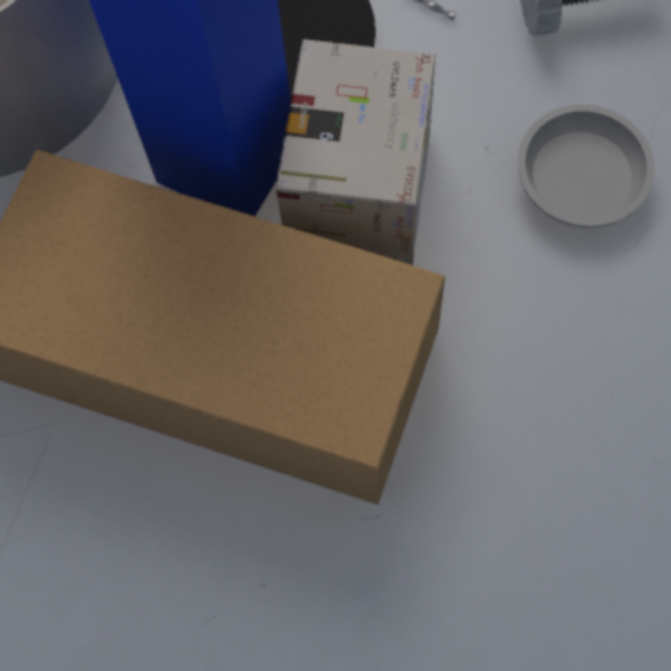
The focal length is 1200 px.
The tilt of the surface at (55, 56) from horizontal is 82°.
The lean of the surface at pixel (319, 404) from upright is 90°.
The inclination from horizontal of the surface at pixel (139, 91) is 90°.
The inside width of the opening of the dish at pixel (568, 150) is 2 in.
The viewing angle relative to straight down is 21°.
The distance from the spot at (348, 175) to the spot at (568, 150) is 5 in.
